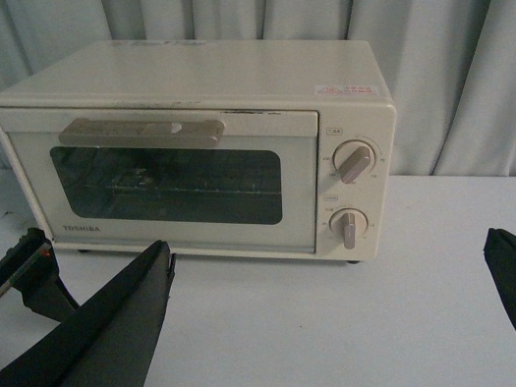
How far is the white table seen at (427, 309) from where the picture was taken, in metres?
About 0.39 m.

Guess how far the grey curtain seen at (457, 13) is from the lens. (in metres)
I'd estimate 0.47 m.

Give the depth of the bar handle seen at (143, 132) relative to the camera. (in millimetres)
Its depth is about 317 mm.

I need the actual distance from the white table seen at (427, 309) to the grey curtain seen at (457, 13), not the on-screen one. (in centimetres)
34 cm

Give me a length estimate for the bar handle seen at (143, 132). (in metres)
I'd put the bar handle seen at (143, 132) at 0.13 m.

